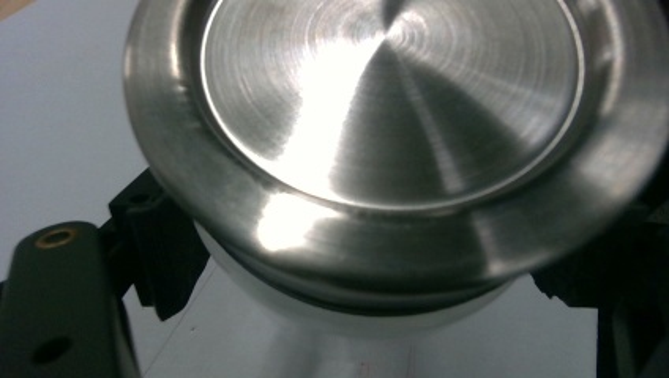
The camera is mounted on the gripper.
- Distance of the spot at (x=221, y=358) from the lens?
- approximately 169 mm
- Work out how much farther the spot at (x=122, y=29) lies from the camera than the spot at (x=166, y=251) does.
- approximately 222 mm
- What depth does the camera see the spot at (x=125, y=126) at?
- approximately 242 mm
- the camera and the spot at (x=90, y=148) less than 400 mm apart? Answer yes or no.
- yes
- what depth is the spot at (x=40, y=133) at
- approximately 237 mm
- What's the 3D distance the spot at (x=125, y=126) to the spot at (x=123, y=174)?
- approximately 42 mm
